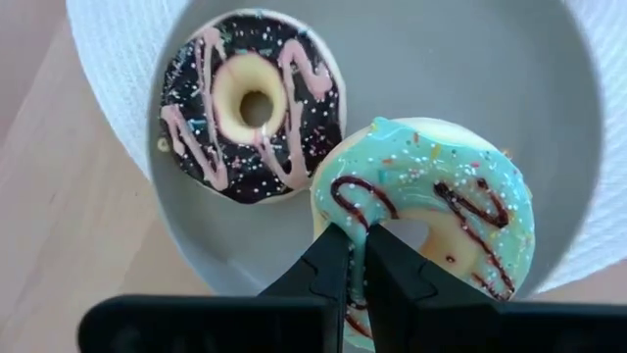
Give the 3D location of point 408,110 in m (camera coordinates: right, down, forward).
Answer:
(0.044, -0.034, 0.152)

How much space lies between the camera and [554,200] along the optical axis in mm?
134

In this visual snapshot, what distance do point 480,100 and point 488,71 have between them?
0.01 m

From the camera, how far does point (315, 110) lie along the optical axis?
124 millimetres

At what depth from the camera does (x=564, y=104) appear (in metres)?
0.14

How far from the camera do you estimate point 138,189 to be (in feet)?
0.53

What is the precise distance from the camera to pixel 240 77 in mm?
128

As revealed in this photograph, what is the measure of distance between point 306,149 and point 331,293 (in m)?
0.07

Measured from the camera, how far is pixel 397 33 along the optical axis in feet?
0.49

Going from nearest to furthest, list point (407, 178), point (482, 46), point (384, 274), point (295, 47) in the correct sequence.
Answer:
1. point (384, 274)
2. point (407, 178)
3. point (295, 47)
4. point (482, 46)

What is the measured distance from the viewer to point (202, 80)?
0.414ft

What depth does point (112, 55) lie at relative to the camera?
15.9 centimetres

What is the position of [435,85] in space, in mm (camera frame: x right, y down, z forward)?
(57, -45, 152)

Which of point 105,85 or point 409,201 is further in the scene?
point 105,85

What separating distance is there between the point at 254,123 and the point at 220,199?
0.122 ft

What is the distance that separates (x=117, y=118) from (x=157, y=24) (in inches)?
2.04

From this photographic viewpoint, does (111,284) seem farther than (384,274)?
Yes
